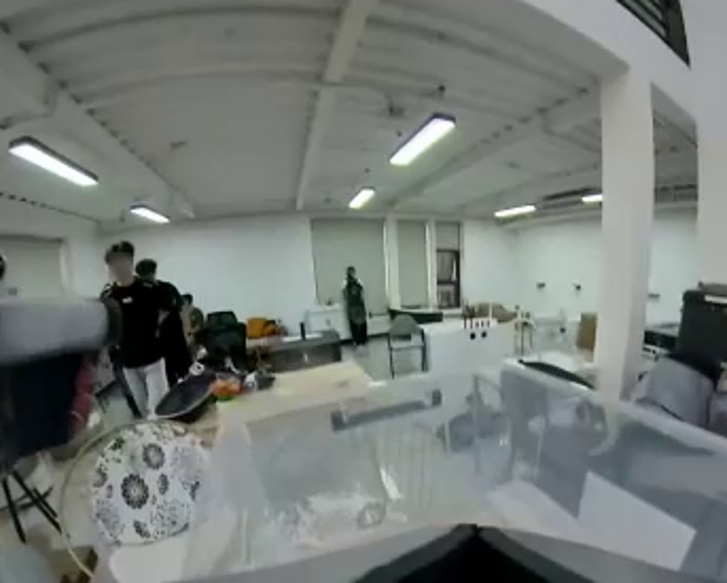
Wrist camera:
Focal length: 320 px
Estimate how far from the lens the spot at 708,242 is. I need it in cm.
149.9 cm
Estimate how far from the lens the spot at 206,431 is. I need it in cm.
158.5 cm
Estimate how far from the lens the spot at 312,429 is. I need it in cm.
44.4 cm
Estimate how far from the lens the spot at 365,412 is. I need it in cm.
44.4 cm
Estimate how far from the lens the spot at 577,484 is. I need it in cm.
30.3 cm
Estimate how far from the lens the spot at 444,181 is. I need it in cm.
460.1 cm
